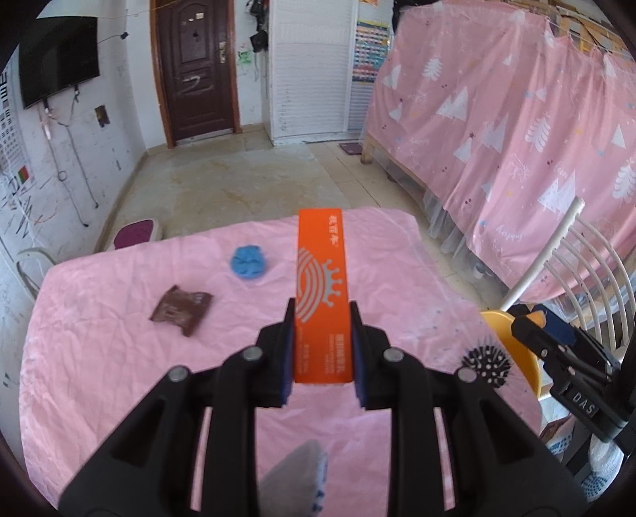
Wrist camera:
Find an orange box and give the pixel. If something is missing from the image, reply not visible. (323, 294)
Not the pixel distance, the real one: how far is the spot at pixel (127, 237) from the spot at pixel (479, 299) in m? 2.05 meters
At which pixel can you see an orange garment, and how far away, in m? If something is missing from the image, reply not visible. not visible
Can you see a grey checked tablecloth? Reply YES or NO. NO
